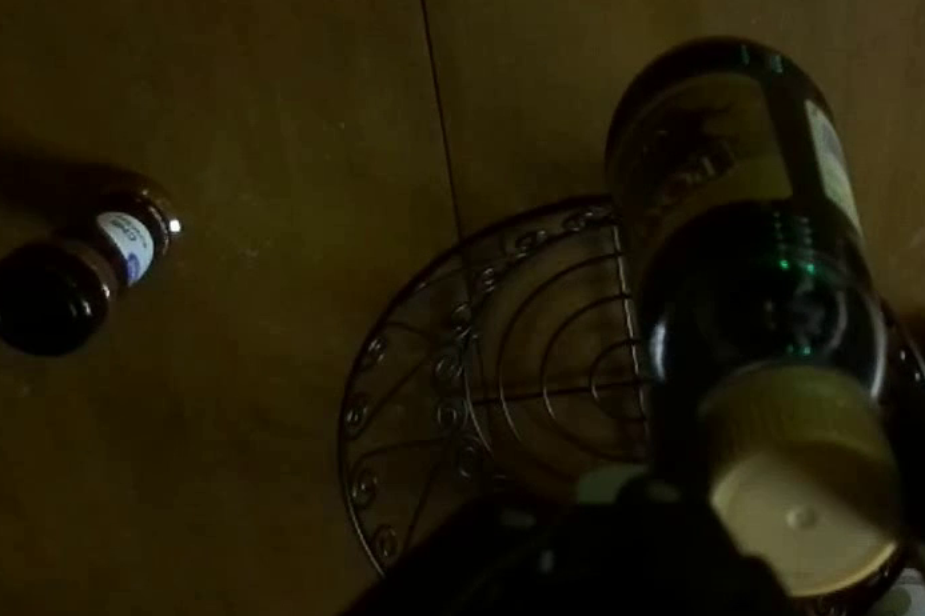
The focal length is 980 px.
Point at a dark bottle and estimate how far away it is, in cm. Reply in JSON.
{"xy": [51, 286], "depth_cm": 43.7}
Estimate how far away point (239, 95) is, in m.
0.51
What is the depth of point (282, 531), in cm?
64.7
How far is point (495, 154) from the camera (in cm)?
52.7
